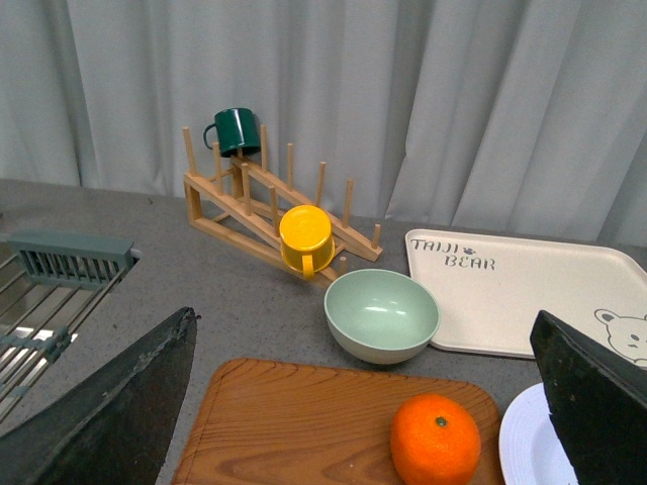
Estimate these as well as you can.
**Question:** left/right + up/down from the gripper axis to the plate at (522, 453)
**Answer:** 0.172 metres to the right / 0.278 metres down

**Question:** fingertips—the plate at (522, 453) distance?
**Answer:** 0.357 metres

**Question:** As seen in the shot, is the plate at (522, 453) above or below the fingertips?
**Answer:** below

